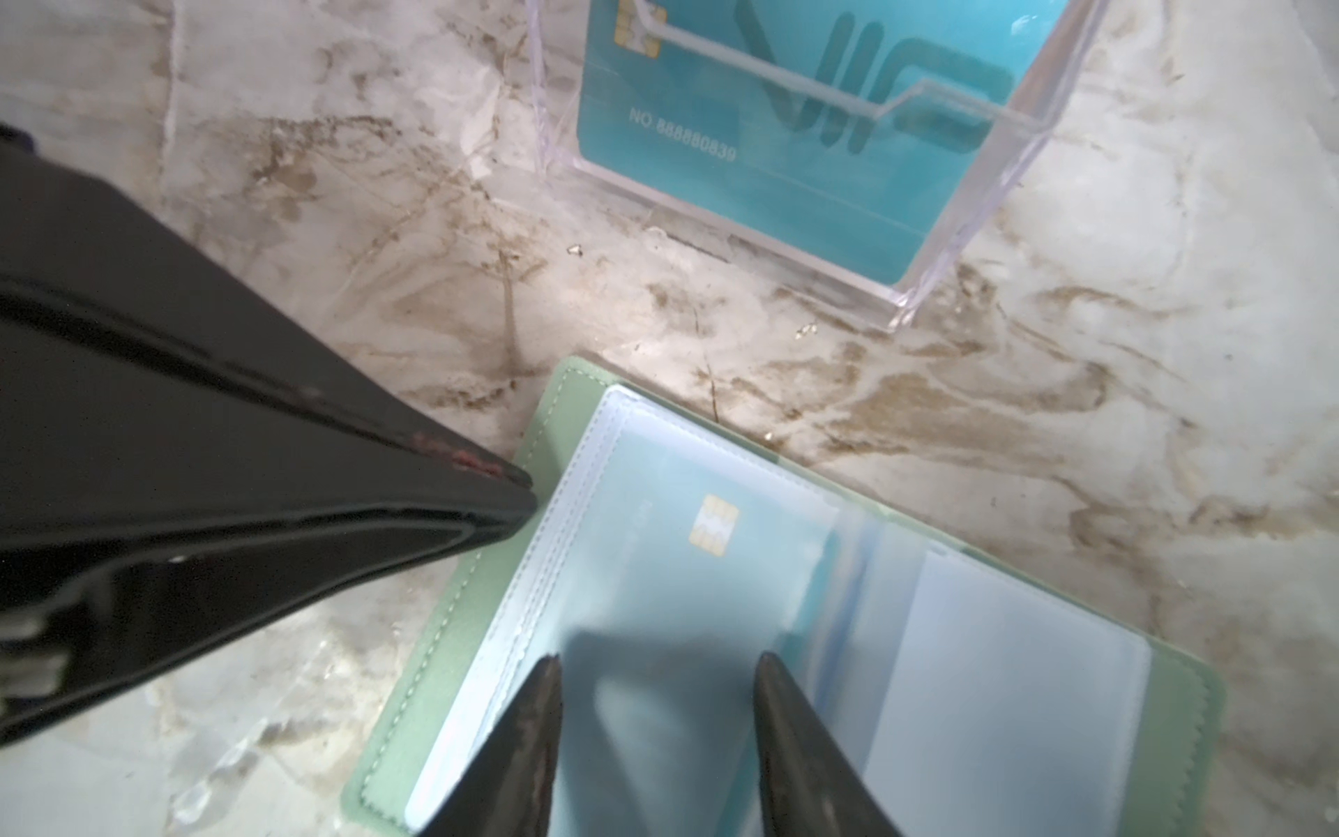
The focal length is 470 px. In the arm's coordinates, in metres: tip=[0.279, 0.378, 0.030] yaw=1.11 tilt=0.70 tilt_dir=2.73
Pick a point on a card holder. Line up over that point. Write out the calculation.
Card holder: at (441, 653)
Where the gripper would land: (655, 675)
Gap right in the image ≈ -0.047 m
Gap up in the image ≈ 0.003 m
Image right, in the arm's axes = (cos(yaw), sin(yaw)) = (cos(1.11), sin(1.11)) = (0.445, 0.896)
Image up, in the arm's axes = (-sin(yaw), cos(yaw)) = (-0.896, 0.445)
Move = gap right × image right + gap up × image up = -0.047 × (0.445, 0.896) + 0.003 × (-0.896, 0.445) = (-0.024, -0.041) m
Target = tip + move = (0.279, 0.378) + (-0.024, -0.041) = (0.255, 0.337) m
Length of the move = √((-0.024)² + (-0.041)²) = 0.048 m
Lined up before the move (within 0.02 m)? 0.048 ≥ 0.02, so no
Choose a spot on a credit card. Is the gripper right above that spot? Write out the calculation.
Credit card: at (688, 580)
Where the gripper would land: (655, 675)
Gap right in the image ≈ 0.007 m
Gap up in the image ≈ 0.017 m
Image right, in the arm's axes = (cos(yaw), sin(yaw)) = (cos(1.11), sin(1.11)) = (0.445, 0.896)
Image up, in the arm's axes = (-sin(yaw), cos(yaw)) = (-0.896, 0.445)
Move = gap right × image right + gap up × image up = 0.007 × (0.445, 0.896) + 0.017 × (-0.896, 0.445) = (-0.012, 0.014) m
Target = tip + move = (0.279, 0.378) + (-0.012, 0.014) = (0.267, 0.392) m
Length of the move = √((-0.012)² + 0.014²) = 0.018 m
Lined up (within 0.02 m)? 0.018 < 0.02, so yes
